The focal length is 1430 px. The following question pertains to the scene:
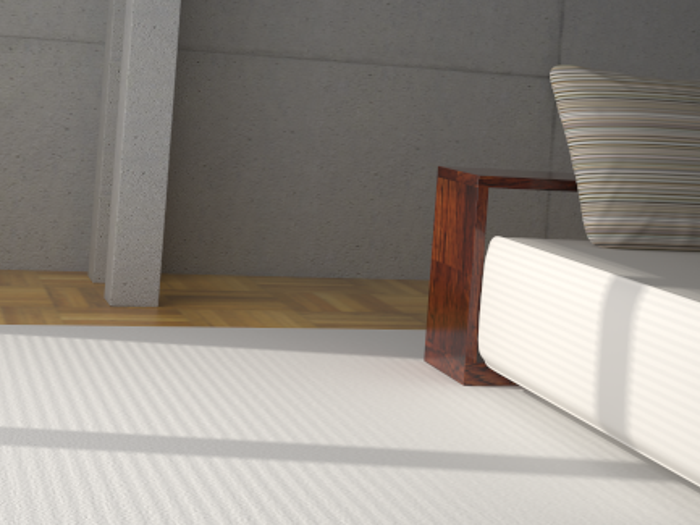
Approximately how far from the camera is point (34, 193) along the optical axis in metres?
6.79

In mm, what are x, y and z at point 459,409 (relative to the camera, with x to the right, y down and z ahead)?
(348, 456, 4593)

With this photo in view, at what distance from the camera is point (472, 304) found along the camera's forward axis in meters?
4.91

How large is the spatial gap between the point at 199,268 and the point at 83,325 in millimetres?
1551

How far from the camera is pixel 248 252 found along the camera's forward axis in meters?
7.13

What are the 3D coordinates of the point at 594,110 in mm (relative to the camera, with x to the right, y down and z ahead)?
(835, -516, 4840)

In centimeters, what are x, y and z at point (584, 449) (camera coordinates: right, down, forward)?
(67, 53, 419)

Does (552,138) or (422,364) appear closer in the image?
(422,364)

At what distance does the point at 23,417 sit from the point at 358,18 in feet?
11.6

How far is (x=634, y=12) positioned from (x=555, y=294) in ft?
12.0

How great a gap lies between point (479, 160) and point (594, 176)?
2.69 metres

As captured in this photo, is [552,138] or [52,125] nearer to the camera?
[52,125]

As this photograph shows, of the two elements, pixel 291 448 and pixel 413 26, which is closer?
pixel 291 448

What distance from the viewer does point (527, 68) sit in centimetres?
742

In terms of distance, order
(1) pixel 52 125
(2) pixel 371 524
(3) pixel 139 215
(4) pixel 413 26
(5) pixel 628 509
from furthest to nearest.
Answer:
(4) pixel 413 26 > (1) pixel 52 125 > (3) pixel 139 215 > (5) pixel 628 509 > (2) pixel 371 524

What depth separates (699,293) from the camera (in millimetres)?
3778

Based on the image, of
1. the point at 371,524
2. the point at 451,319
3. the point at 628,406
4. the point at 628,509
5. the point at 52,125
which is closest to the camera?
the point at 371,524

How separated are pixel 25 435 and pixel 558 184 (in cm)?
200

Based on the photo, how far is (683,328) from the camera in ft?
11.9

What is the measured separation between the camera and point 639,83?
4.93 meters

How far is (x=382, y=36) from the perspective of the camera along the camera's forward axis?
7166 millimetres

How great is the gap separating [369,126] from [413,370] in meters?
2.34

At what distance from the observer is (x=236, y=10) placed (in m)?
6.94
